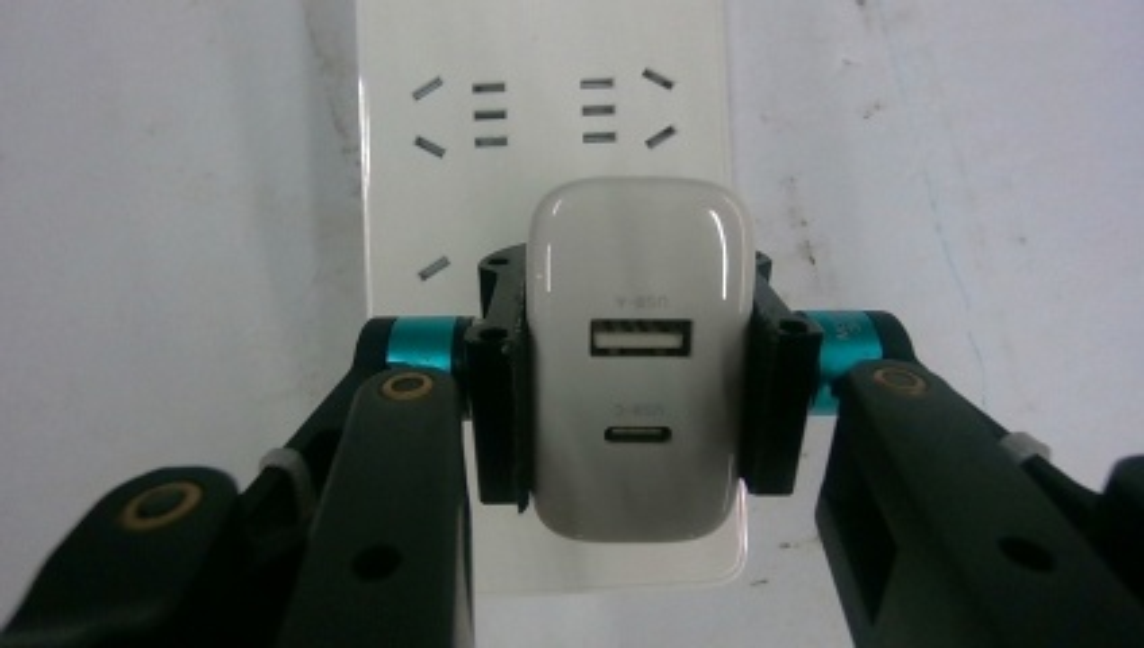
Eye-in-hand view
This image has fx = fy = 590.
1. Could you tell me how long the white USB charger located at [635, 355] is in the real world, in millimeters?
60 mm
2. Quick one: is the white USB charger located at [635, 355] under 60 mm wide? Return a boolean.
true
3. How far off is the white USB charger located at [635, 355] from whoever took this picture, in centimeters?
9.2 cm
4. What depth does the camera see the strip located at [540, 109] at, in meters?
0.132 m
